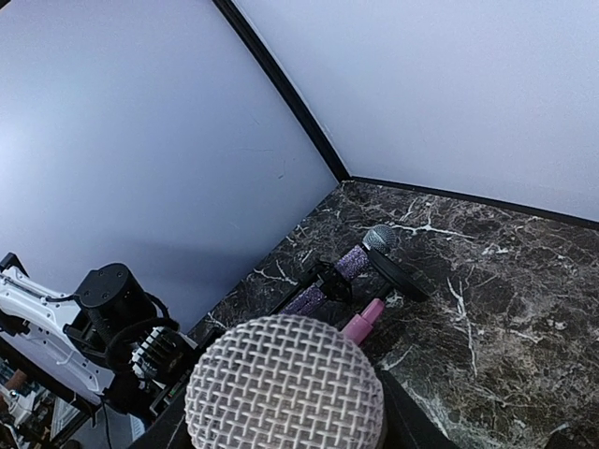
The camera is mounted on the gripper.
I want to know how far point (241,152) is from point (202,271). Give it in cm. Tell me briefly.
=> Straight line: 32.2 centimetres.
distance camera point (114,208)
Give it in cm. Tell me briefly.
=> Roughly 66.5 centimetres.
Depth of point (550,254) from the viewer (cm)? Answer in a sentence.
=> It's roughly 35.8 centimetres from the lens.
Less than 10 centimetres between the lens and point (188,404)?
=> Yes.
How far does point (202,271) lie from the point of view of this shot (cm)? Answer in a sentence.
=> The depth is 80.1 centimetres.
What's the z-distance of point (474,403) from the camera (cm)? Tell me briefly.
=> Maybe 29.4 centimetres.
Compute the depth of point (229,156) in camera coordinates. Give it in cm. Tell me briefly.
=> Roughly 77.5 centimetres from the viewpoint.
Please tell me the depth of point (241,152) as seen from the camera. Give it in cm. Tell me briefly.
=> 78.8 centimetres from the camera.
